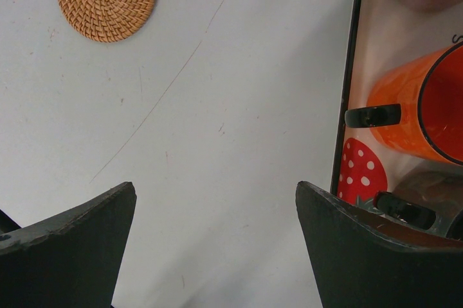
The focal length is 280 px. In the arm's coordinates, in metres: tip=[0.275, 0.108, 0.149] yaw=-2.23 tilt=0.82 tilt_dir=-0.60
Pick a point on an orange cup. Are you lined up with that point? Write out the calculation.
Orange cup: pixel (437, 92)
Going straight down, the gripper lands at: (223, 163)
Gap right in the picture ≈ 0.199 m
Gap up in the picture ≈ 0.068 m
Picture right, in the arm's axes = (cos(yaw), sin(yaw)) = (cos(-2.23), sin(-2.23)) = (-0.612, -0.790)
Picture up, in the arm's axes = (-sin(yaw), cos(yaw)) = (0.790, -0.612)
Move = gap right · picture right + gap up · picture up = 0.199 · (-0.612, -0.790) + 0.068 · (0.790, -0.612) = (-0.068, -0.199) m
Goal = tip + move = (0.275, 0.108) + (-0.068, -0.199) = (0.207, -0.091) m
Distance to move = √((-0.068)² + (-0.199)²) = 0.210 m
Lined up (within 0.02 m)? 0.210 ≥ 0.02, so no
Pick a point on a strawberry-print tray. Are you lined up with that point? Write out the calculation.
Strawberry-print tray: pixel (400, 34)
Going straight down, the gripper lands at: (223, 163)
Gap right in the picture ≈ 0.166 m
Gap up in the picture ≈ 0.122 m
Picture right, in the arm's axes = (cos(yaw), sin(yaw)) = (cos(-2.23), sin(-2.23)) = (-0.612, -0.790)
Picture up, in the arm's axes = (-sin(yaw), cos(yaw)) = (0.790, -0.612)
Move = gap right · picture right + gap up · picture up = 0.166 · (-0.612, -0.790) + 0.122 · (0.790, -0.612) = (-0.005, -0.206) m
Goal = tip + move = (0.275, 0.108) + (-0.005, -0.206) = (0.270, -0.098) m
Distance to move = √((-0.005)² + (-0.206)²) = 0.206 m
Lined up (within 0.02 m)? 0.206 ≥ 0.02, so no
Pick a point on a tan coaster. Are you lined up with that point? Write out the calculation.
Tan coaster: pixel (106, 19)
Going straight down, the gripper lands at: (223, 163)
Gap right in the picture ≈ -0.116 m
Gap up in the picture ≈ 0.144 m
Picture right, in the arm's axes = (cos(yaw), sin(yaw)) = (cos(-2.23), sin(-2.23)) = (-0.612, -0.790)
Picture up, in the arm's axes = (-sin(yaw), cos(yaw)) = (0.790, -0.612)
Move = gap right · picture right + gap up · picture up = -0.116 · (-0.612, -0.790) + 0.144 · (0.790, -0.612) = (0.185, 0.004) m
Goal = tip + move = (0.275, 0.108) + (0.185, 0.004) = (0.460, 0.112) m
Distance to move = √(0.185² + 0.004²) = 0.185 m
Lined up (within 0.02 m)? 0.185 ≥ 0.02, so no
